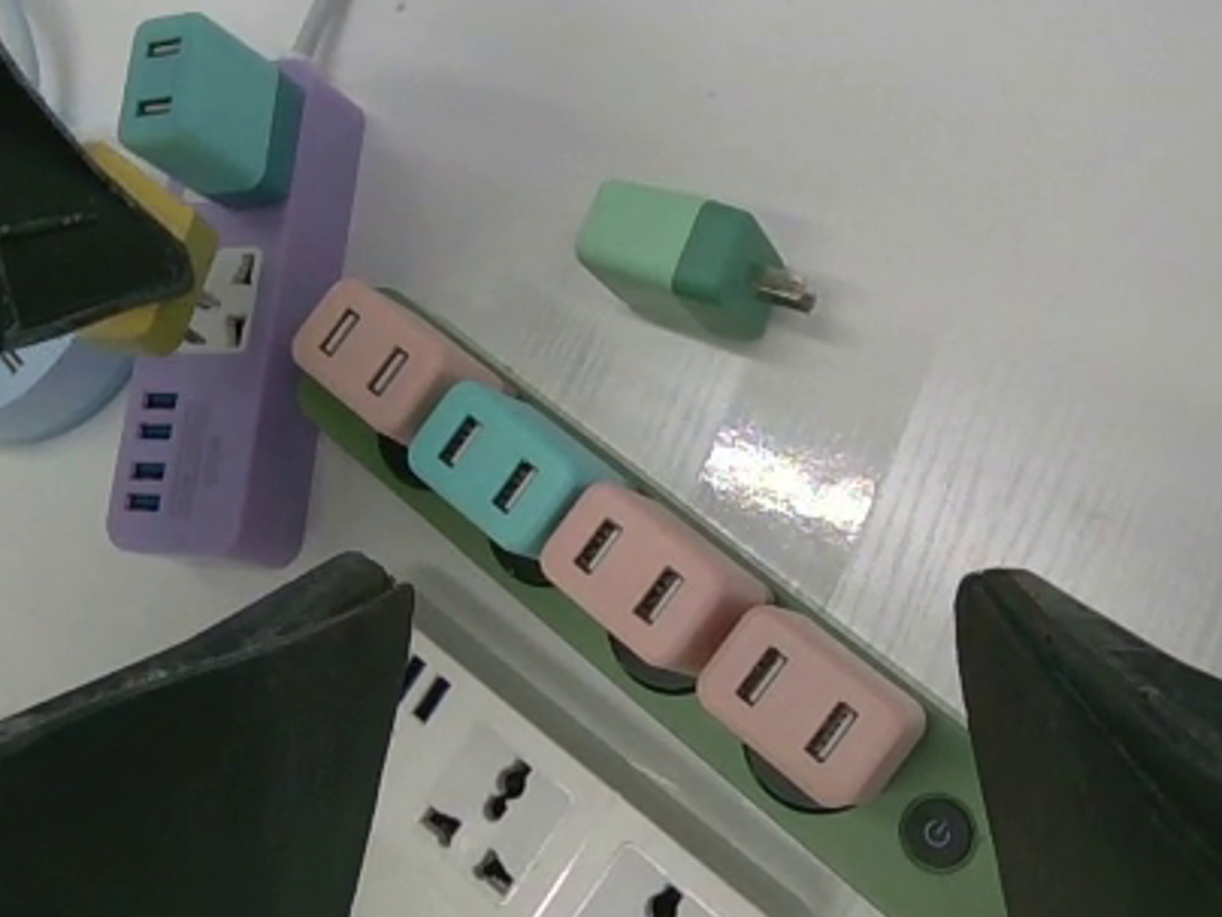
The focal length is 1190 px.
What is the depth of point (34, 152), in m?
0.26
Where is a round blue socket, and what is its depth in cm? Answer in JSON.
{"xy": [28, 394], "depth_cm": 38.0}
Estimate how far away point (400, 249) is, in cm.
38.2
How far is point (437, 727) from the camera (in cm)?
31.0
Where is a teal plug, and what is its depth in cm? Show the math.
Position in the image: (694, 264)
Endpoints: (583, 230), (815, 300)
Apparent size = sqrt((815 - 583)^2 + (300 - 230)^2) = 242 px
True size: about 6.5 cm
Depth = focal length * true size / apparent size = 1190 * 6.5 / 242 = 32.0 cm
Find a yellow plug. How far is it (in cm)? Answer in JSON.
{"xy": [143, 328], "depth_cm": 30.7}
